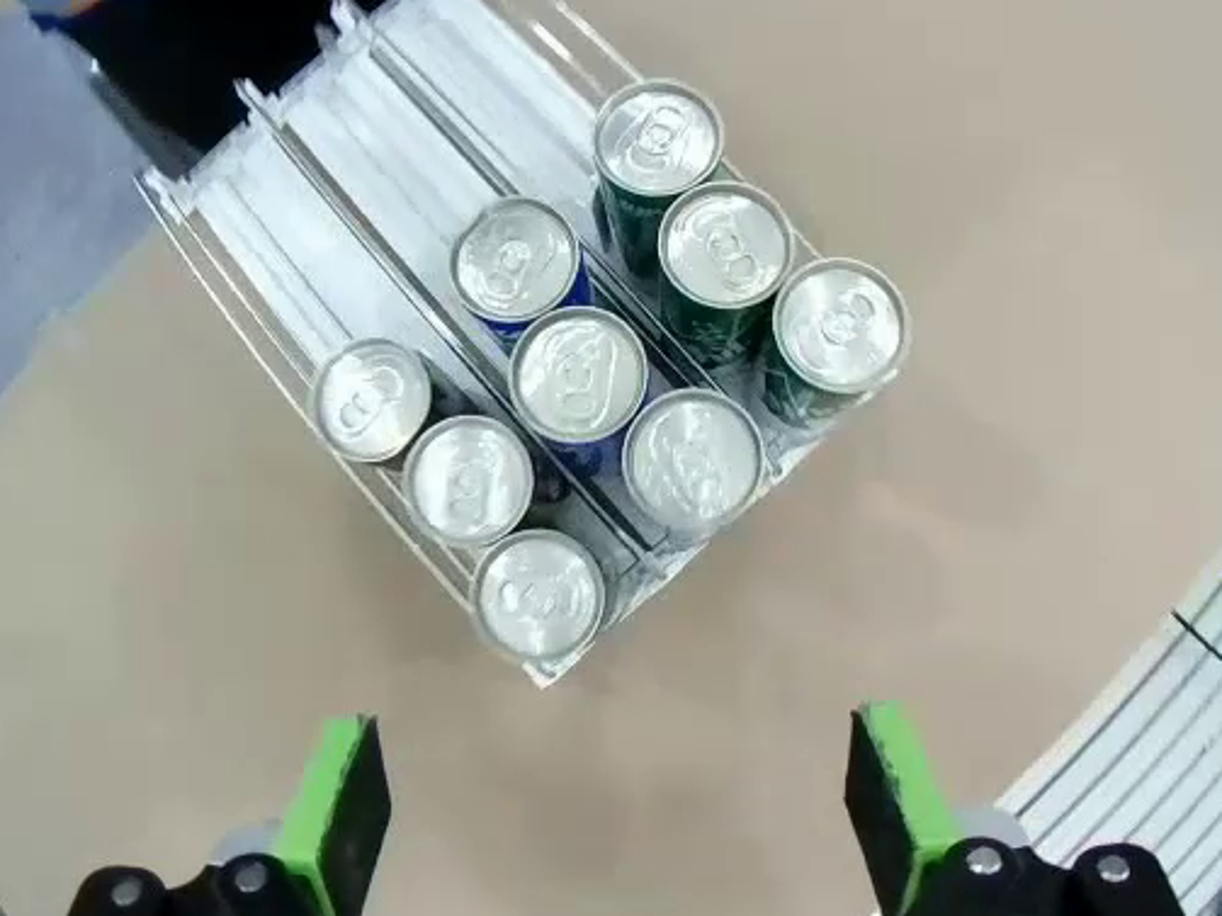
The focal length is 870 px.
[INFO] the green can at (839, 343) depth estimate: 31.5 cm
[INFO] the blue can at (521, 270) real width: 5.1 cm
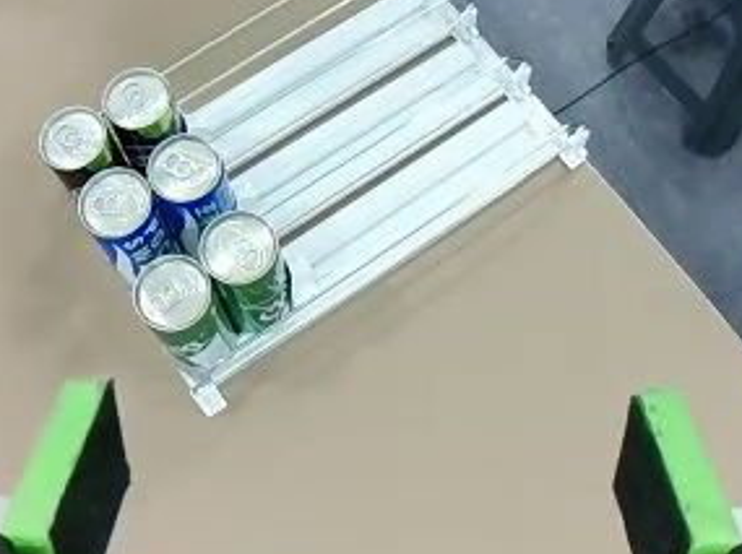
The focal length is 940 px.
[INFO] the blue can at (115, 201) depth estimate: 62.0 cm
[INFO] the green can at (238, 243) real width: 4.6 cm
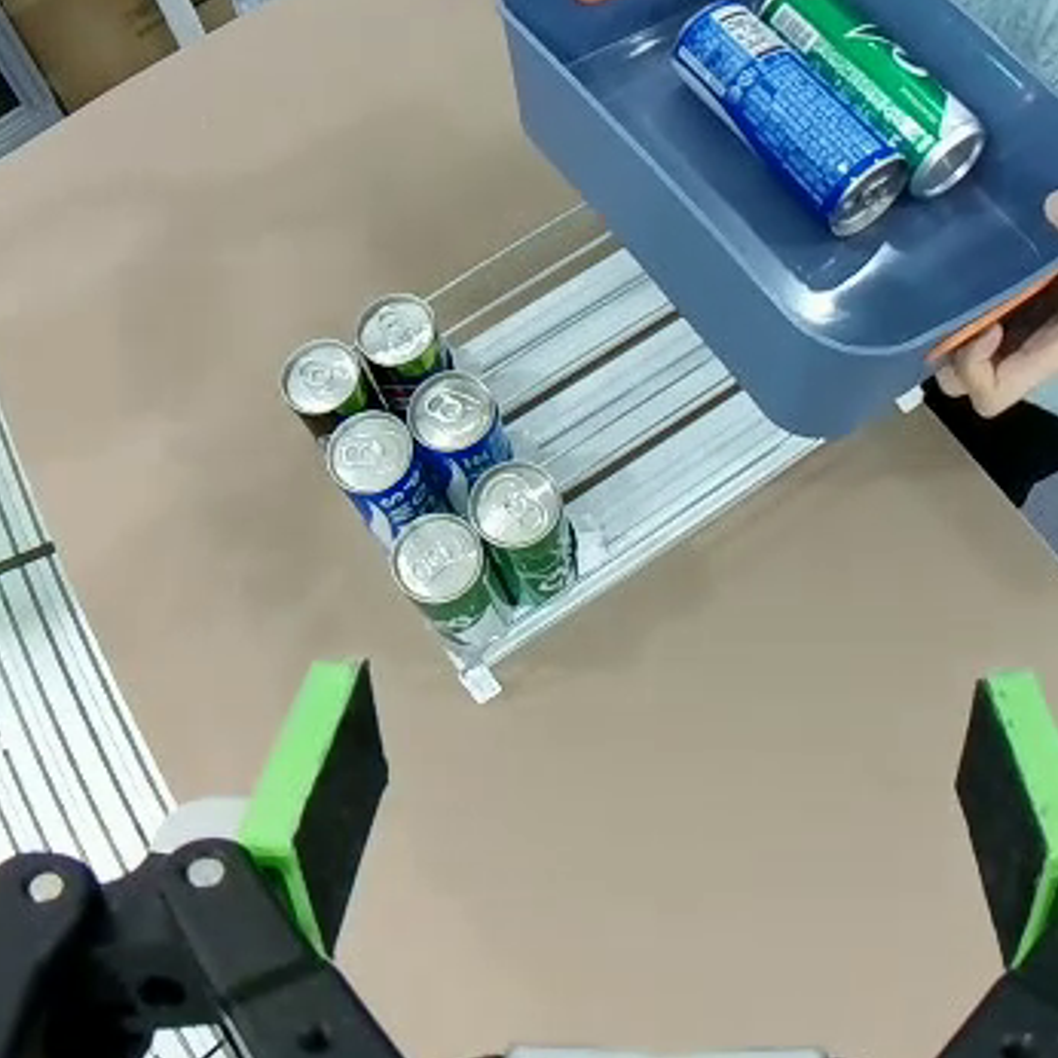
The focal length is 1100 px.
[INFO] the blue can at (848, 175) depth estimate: 50.8 cm
